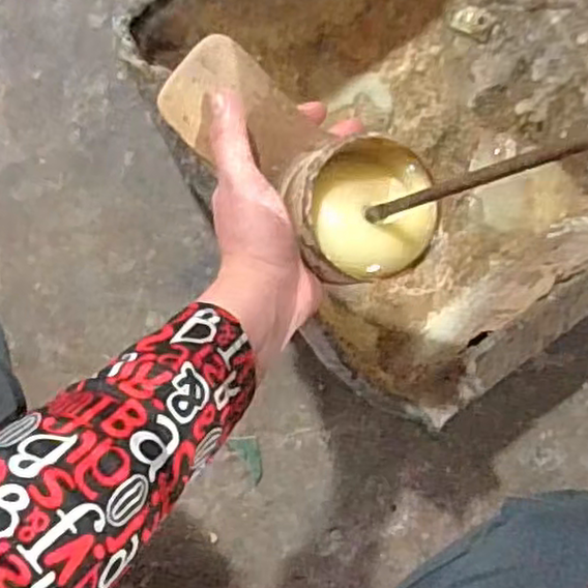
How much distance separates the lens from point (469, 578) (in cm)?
38.2

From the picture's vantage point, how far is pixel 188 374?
338 mm

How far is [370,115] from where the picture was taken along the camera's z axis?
0.645 meters

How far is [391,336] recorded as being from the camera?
2.033 feet

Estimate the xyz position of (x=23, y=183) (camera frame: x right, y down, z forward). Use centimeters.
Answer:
(-22.8, -9.0, 60.9)

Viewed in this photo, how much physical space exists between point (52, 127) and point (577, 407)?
524 mm

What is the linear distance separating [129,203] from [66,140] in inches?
2.94

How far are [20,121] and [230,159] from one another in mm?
300

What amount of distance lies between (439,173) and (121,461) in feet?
1.442

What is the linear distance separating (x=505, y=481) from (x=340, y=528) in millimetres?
154

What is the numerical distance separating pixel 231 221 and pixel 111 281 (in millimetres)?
252

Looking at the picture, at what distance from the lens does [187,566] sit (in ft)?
1.996

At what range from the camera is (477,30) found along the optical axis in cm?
64.4

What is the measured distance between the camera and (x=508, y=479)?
0.650 m

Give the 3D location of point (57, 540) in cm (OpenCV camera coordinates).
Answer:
(-9.3, 9.7, 27.1)

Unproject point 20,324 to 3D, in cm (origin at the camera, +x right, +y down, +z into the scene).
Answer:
(-23.2, 2.7, 60.0)

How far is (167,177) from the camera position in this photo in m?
0.619

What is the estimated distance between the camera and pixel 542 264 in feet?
1.961
